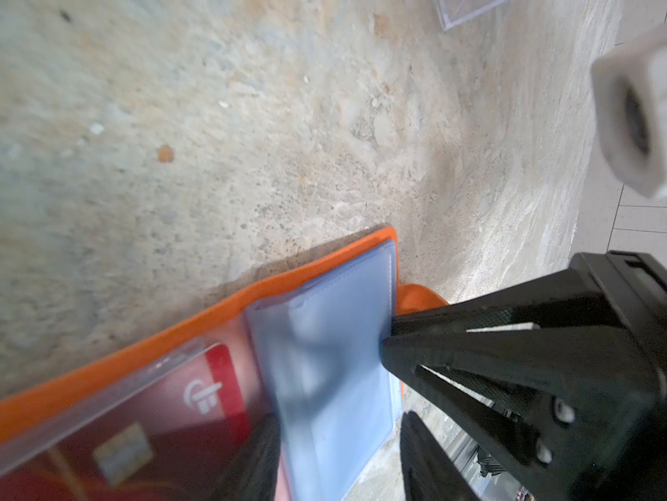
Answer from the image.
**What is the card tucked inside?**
A clear plastic sleeve

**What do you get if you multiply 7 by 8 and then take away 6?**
You get 50.

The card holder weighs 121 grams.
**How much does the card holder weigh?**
121 grams

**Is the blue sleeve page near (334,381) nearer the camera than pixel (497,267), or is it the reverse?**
the blue sleeve page near (334,381)

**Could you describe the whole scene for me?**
An orange-edged holder with clear and bluish plastic sleeves lies on a beige and grey mottled surface, with a red card showing in one sleeve. Black gripper fingers reach in from the right and the bottom. A white object with a dark hole is at the upper right, and pale tiles or panels with thin lines are visible beyond the surface's edge.

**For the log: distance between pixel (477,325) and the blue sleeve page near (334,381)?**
~6.2 centimetres

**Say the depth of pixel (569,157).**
~36.0 centimetres

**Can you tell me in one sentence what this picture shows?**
A black robotic gripper is reaching toward an open orange-edged card holder with a red card in it, lying on a mottled stone-like surface.

